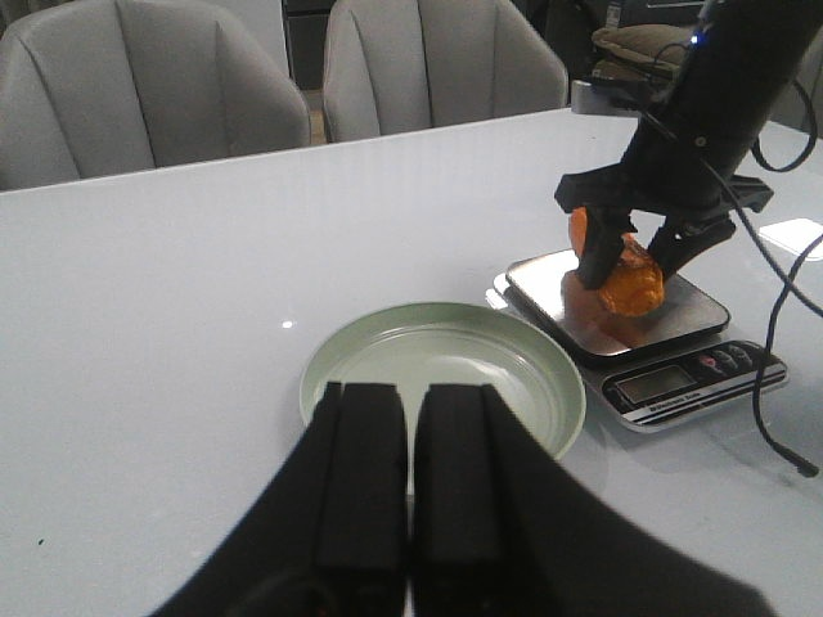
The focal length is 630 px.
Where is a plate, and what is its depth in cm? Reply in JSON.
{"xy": [409, 346], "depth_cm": 50.6}
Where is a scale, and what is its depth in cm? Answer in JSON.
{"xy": [661, 366], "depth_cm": 46.0}
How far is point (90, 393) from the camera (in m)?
0.478
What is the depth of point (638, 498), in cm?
39.4
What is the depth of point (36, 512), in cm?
38.8
